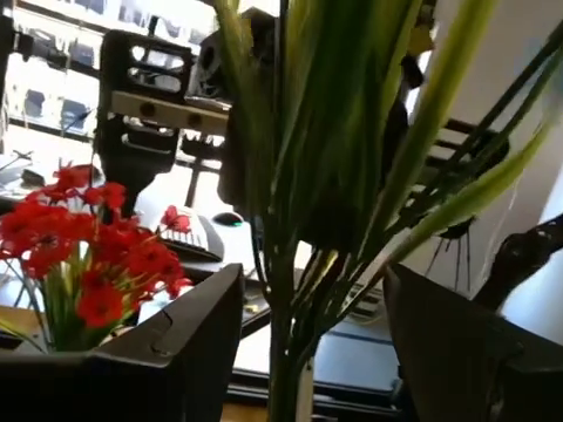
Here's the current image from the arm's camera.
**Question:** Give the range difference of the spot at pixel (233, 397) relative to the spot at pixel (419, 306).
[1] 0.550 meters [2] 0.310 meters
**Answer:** 1

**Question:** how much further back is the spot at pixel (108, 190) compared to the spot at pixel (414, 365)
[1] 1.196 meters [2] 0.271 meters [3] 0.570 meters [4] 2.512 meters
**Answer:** 2

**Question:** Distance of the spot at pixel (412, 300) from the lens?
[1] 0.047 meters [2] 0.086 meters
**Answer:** 2

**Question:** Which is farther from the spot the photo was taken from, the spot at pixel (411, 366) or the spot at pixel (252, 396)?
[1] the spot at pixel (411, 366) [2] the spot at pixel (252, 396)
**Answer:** 2

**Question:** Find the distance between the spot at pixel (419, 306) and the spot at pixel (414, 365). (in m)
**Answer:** 0.014 meters

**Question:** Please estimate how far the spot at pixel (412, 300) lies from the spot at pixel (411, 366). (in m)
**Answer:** 0.016 meters

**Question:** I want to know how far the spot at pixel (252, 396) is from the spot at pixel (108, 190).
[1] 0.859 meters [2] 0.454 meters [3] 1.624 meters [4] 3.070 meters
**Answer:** 2

